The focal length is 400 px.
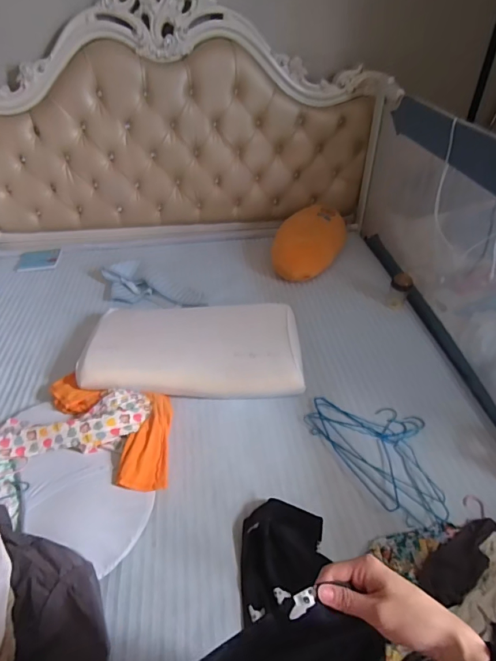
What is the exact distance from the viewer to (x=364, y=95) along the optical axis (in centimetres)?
162.9

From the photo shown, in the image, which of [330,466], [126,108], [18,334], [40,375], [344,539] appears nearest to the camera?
[344,539]

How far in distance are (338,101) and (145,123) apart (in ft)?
2.627

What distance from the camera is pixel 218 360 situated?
1.244 meters

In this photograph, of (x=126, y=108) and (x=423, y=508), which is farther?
(x=126, y=108)

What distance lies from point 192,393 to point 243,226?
993 millimetres

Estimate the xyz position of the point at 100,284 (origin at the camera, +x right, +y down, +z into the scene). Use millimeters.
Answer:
(-603, -189, 1619)

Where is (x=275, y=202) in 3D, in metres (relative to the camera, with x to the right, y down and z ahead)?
(0.129, -0.602, 1.865)

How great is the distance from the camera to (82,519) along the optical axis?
0.855 m

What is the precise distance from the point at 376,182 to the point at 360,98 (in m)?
0.340

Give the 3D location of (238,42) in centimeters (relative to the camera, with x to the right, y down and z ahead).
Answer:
(-3.7, -110.7, 153.0)

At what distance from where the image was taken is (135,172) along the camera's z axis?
5.681 ft

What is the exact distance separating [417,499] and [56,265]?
1.614 m

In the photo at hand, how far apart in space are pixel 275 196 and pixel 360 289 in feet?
2.142

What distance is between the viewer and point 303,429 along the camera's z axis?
1.109m

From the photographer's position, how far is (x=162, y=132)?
164.4 centimetres

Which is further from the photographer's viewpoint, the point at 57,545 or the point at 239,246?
the point at 239,246

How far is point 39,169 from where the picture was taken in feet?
5.515

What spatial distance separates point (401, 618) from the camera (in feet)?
1.161

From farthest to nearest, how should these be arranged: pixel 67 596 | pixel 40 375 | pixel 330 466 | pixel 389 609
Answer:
pixel 40 375, pixel 330 466, pixel 67 596, pixel 389 609

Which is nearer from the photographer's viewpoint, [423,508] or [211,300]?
[423,508]

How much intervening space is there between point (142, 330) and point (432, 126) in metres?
1.120

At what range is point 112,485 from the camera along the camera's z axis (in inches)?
36.55
